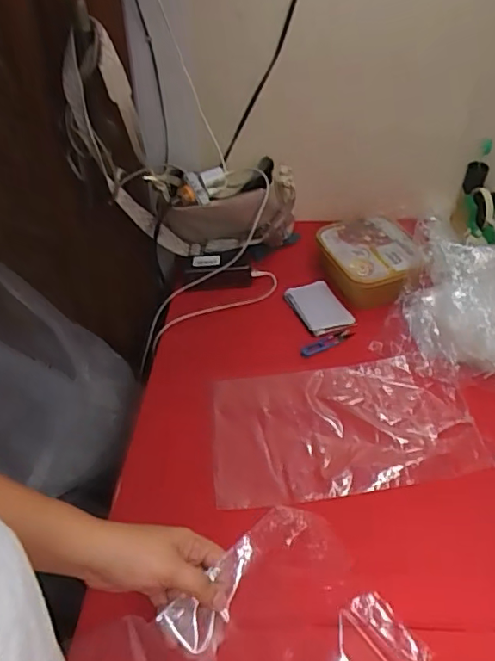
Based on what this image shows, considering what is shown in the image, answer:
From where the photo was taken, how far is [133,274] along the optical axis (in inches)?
46.25

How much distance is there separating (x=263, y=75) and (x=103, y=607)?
1.231 metres

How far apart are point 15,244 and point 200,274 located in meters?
0.408

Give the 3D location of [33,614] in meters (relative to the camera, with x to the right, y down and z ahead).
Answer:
(-0.129, 0.171, 0.334)

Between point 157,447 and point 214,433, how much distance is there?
84 mm

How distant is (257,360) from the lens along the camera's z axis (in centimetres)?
92.6

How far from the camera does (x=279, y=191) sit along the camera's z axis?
1084 millimetres

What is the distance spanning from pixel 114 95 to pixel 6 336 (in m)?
0.533

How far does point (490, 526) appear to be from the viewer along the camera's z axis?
0.683 m

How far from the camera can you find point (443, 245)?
36.18 inches

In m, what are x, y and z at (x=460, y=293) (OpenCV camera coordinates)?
(0.349, -0.061, 0.904)

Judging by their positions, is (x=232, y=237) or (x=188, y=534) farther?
(x=232, y=237)

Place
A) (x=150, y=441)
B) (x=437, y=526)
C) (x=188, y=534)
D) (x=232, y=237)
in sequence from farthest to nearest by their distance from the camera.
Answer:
(x=232, y=237), (x=150, y=441), (x=437, y=526), (x=188, y=534)

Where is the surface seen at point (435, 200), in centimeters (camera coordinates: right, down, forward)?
(51.0, -35.2, 149.8)

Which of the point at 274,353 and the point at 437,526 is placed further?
the point at 274,353

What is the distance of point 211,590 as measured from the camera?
509mm

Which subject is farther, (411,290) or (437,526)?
(411,290)

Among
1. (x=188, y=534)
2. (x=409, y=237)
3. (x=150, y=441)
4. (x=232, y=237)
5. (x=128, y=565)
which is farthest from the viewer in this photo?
(x=232, y=237)

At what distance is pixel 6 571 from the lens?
1.049 ft

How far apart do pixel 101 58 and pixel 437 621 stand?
94.9cm

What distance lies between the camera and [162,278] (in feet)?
3.855

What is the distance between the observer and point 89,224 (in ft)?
3.679

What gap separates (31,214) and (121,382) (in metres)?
0.389
